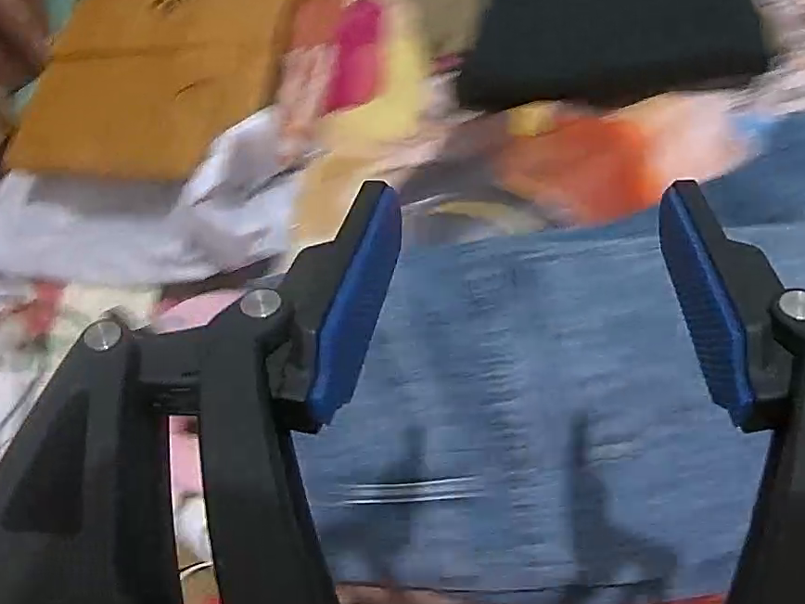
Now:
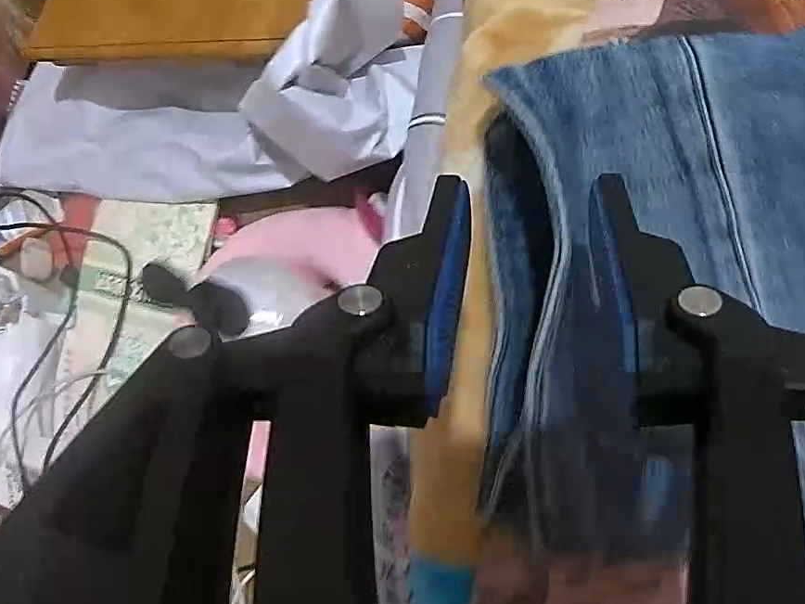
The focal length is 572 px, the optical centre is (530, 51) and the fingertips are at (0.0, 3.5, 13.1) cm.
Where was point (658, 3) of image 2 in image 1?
[437, 146]
